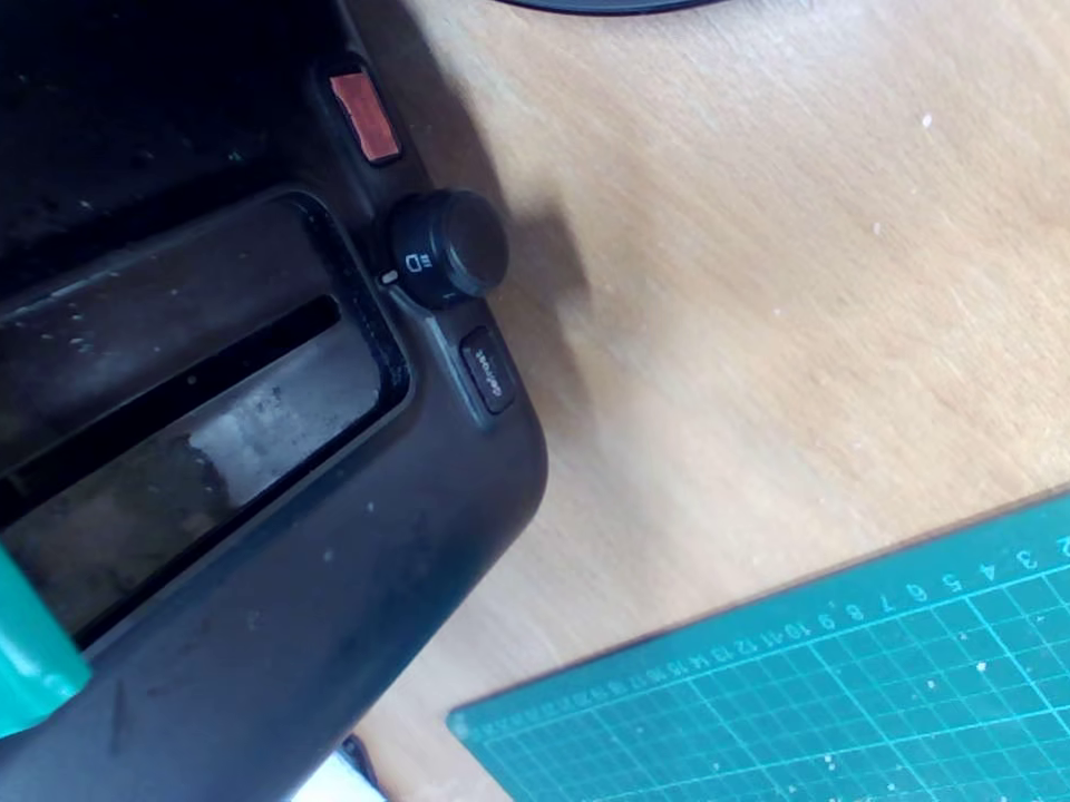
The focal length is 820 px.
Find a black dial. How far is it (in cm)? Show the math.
Pixel: (446, 224)
Endpoints: (390, 241), (507, 257)
Apparent size = sqrt((507 - 390)^2 + (257 - 241)^2) = 118 px
Real size ≈ 4.3 cm
Depth = focal length * real size / apparent size = 820 * 4.3 / 118 = 29.9 cm
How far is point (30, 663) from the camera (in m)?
0.161
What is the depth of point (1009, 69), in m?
0.270
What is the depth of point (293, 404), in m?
0.266
